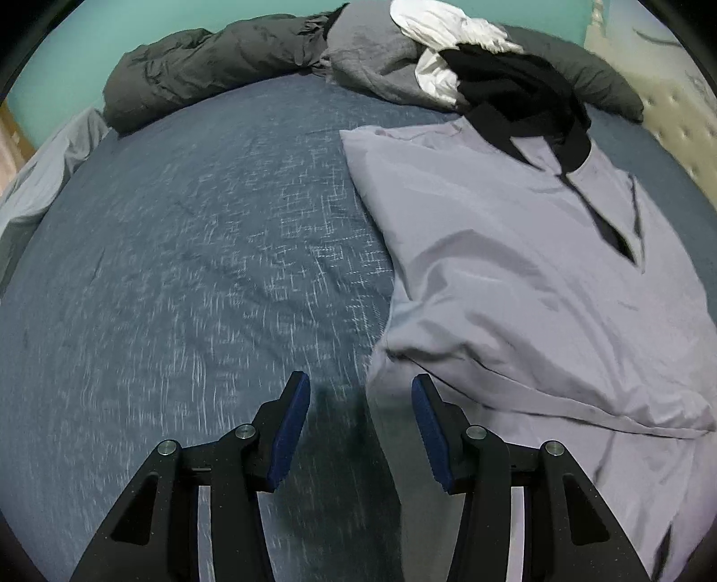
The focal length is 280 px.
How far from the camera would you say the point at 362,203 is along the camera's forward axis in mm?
216

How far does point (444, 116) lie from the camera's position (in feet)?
1.024

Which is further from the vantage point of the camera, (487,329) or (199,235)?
(199,235)

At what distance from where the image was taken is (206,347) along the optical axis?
15.9cm

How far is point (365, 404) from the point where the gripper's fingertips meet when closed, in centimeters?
2.2

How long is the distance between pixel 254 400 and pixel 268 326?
47 millimetres

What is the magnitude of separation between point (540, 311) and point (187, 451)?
0.194 meters

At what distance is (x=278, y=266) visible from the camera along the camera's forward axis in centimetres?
18.8

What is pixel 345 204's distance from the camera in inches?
8.51

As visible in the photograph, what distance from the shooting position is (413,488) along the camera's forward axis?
0.118 m

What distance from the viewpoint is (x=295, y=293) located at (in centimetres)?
17.7

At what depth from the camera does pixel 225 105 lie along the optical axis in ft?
1.213

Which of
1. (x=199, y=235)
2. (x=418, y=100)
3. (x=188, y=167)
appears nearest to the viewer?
(x=199, y=235)

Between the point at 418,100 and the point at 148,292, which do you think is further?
the point at 418,100

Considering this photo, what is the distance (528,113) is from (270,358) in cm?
43.6

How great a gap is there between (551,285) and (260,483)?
0.646ft

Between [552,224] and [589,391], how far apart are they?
0.138m

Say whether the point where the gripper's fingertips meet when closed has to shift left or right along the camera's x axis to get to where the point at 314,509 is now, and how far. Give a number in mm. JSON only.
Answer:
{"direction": "left", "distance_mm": 23}

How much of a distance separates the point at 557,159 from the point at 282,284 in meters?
0.363

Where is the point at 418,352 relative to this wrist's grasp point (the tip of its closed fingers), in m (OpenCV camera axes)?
(0.031, -0.011, 0.010)

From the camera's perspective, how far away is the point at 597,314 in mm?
151

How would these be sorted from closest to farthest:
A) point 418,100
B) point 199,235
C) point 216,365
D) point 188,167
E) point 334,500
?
point 334,500, point 216,365, point 199,235, point 188,167, point 418,100

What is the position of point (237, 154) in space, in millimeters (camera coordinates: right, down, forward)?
(-141, -177, 268)

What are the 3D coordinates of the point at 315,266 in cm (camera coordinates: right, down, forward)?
(-2.9, -2.7, 18.7)

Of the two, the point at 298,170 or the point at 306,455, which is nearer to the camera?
the point at 306,455

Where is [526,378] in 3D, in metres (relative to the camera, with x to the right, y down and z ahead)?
(0.094, 0.040, 0.132)

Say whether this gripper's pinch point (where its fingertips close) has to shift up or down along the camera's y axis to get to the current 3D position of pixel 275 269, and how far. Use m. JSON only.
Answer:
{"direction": "up", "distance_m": 0.061}
